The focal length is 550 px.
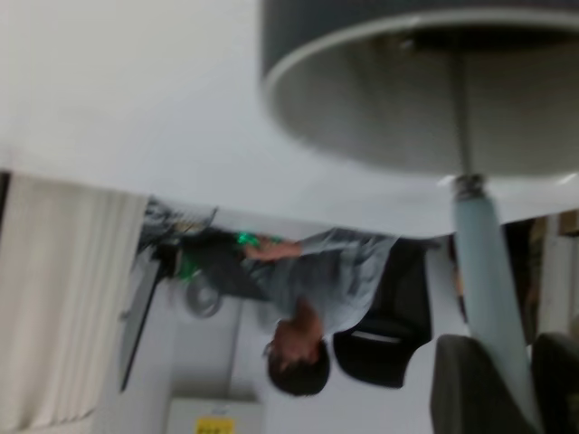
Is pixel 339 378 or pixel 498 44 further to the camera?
pixel 339 378

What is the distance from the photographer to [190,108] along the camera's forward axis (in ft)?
1.29

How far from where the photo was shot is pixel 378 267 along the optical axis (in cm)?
183.7

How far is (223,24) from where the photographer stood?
0.890 ft

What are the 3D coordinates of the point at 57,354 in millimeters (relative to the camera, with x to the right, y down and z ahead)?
(-296, 173, 722)

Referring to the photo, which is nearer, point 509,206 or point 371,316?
point 509,206

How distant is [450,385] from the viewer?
3.95 inches

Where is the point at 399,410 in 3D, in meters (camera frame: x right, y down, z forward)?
(0.630, 1.042, 3.063)

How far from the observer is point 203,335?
2937mm

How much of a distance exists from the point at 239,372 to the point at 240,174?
2.56 meters

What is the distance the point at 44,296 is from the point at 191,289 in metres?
2.14

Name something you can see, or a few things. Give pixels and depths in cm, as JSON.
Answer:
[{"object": "handle", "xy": [485, 270], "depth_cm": 12.2}, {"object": "cup", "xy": [381, 54], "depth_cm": 13.1}, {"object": "person", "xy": [308, 307], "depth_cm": 186.6}]

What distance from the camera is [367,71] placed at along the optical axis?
0.13 m

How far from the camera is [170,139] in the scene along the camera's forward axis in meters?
0.47

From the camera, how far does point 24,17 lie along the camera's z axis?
290 mm

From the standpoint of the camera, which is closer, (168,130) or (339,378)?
(168,130)

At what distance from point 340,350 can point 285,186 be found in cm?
177.7

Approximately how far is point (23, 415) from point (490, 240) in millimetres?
727
